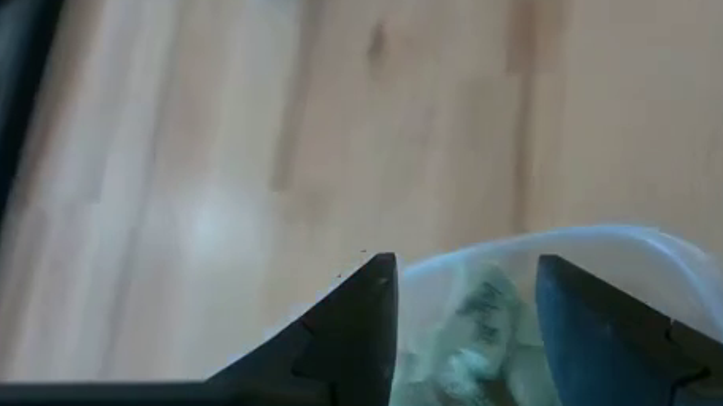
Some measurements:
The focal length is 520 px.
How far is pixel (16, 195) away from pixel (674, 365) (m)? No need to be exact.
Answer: Approx. 0.41 meters
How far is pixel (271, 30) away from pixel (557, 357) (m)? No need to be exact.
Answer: Approx. 0.22 meters
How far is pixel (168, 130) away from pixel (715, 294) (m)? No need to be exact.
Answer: Approx. 0.26 meters
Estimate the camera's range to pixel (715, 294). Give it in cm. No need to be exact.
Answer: Approx. 14 centimeters
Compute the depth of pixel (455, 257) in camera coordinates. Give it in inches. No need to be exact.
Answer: Approx. 7 inches
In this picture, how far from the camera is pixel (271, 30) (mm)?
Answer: Approx. 263 millimeters
